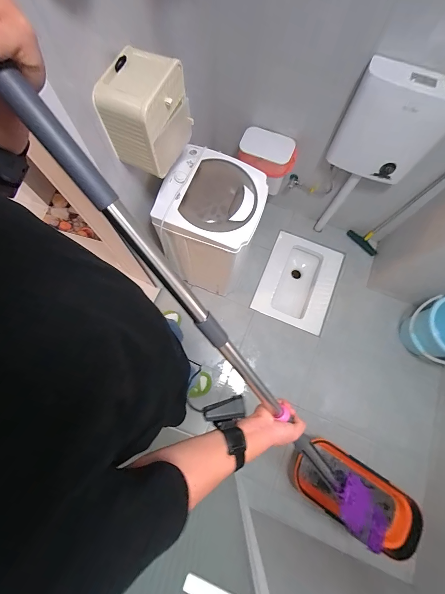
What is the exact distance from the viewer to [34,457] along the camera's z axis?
0.895 feet

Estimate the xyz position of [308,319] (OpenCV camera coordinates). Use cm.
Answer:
(49.5, 12.9, 148.6)

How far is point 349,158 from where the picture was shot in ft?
3.71

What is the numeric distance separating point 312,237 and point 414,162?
65.6cm

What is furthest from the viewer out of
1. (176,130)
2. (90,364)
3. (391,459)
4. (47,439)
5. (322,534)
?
(391,459)

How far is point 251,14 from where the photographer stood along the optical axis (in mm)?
1055

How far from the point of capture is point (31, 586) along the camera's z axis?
0.19 metres

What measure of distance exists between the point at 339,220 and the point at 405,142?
1.936 ft

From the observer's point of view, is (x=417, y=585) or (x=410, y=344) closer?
(x=417, y=585)

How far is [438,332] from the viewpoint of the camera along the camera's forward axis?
1.23 metres

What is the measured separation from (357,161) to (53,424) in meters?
1.36

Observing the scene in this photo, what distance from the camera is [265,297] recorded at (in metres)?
1.53

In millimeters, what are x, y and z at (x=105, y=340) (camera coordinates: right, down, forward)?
(-180, 67, 395)

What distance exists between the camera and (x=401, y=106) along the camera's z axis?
2.820ft

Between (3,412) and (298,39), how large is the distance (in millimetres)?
1606

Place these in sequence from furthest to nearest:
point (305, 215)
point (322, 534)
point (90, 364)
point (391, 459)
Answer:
point (305, 215)
point (391, 459)
point (322, 534)
point (90, 364)

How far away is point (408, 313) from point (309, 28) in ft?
4.72

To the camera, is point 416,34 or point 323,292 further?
point 323,292

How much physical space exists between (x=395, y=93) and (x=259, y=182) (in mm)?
498

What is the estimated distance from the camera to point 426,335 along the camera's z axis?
126.2 cm

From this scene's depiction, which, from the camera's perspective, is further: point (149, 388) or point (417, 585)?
point (417, 585)

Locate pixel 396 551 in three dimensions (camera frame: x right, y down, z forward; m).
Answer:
(0.660, 0.963, 0.973)

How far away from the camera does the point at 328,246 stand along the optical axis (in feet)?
5.27
